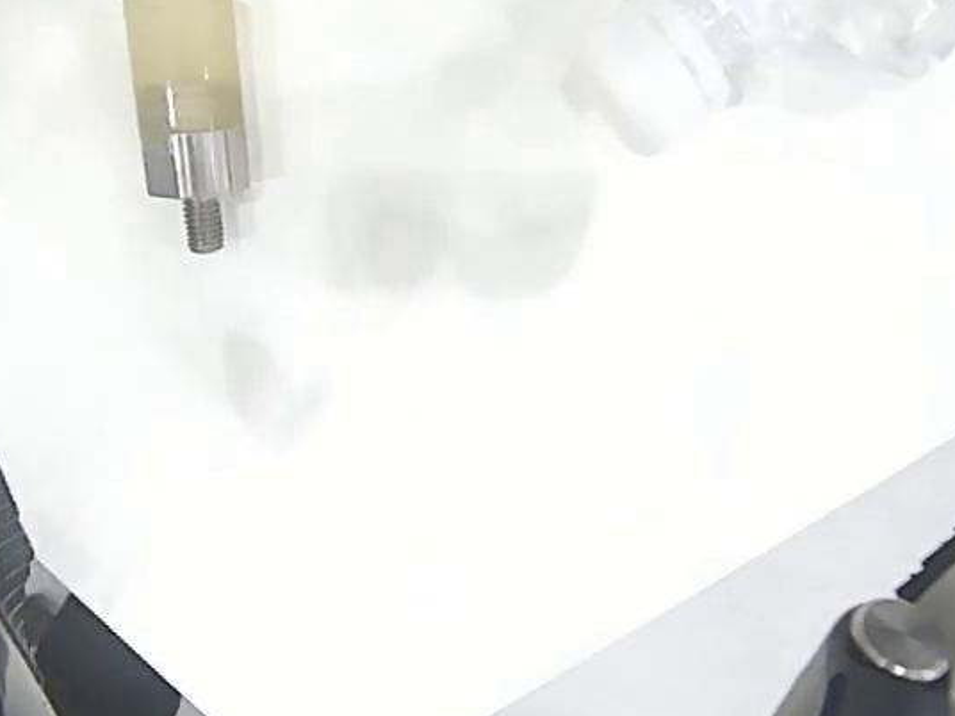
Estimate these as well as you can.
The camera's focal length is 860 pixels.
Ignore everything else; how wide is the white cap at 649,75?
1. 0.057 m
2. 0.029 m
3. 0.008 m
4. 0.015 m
2
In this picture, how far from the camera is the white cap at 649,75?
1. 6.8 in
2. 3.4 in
1
